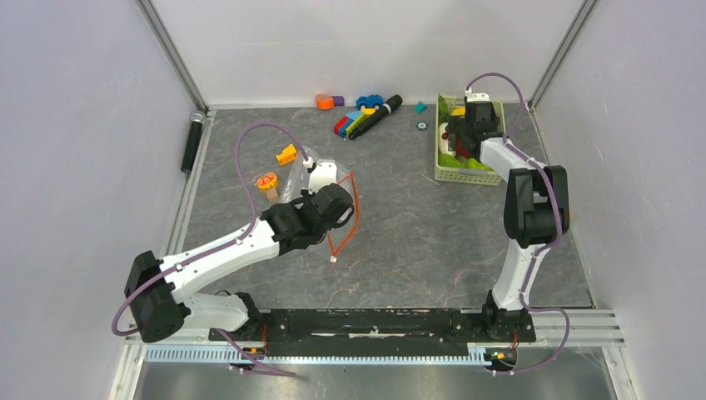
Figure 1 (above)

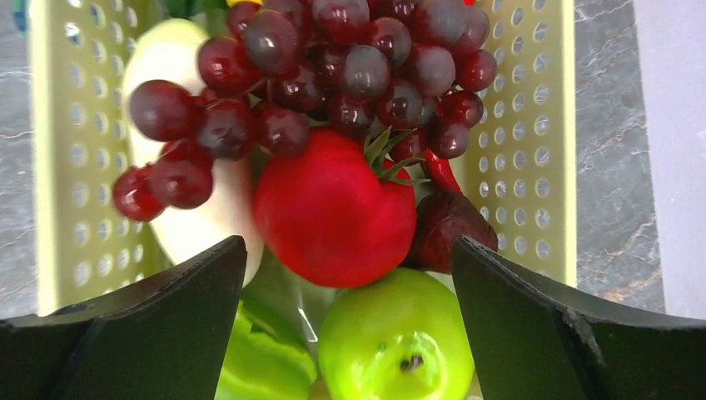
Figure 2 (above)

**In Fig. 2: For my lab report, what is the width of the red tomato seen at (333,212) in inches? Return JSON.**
{"value_in": 2.8}

